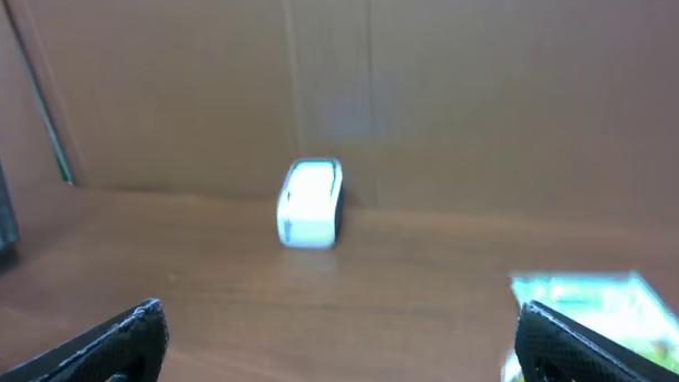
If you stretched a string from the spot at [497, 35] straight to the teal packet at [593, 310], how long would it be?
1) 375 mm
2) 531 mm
1) 375 mm
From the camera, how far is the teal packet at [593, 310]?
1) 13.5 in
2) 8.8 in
1) 13.5 in
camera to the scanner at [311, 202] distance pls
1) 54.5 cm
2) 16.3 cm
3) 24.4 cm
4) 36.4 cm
1) 54.5 cm
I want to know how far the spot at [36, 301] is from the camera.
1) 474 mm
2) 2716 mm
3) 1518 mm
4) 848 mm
1) 474 mm
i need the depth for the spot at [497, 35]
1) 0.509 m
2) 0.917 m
1) 0.509 m
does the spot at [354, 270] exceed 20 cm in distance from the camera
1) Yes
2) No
1) Yes
